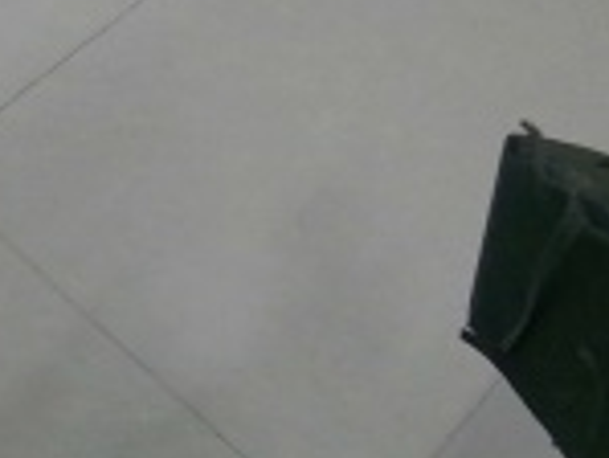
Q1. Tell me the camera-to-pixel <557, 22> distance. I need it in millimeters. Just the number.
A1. 180

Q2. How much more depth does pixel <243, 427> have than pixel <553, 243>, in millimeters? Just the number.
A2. 35

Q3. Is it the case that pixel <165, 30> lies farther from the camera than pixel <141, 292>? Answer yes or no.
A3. Yes

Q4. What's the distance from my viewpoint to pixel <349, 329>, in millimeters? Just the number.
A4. 141

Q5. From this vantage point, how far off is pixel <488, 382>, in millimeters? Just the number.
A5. 140

